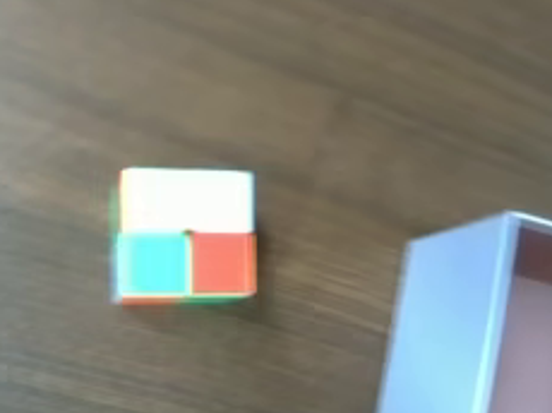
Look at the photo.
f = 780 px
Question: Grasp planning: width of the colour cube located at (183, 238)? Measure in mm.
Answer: 52 mm

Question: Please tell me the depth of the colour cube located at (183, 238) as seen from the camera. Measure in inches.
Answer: 12 in

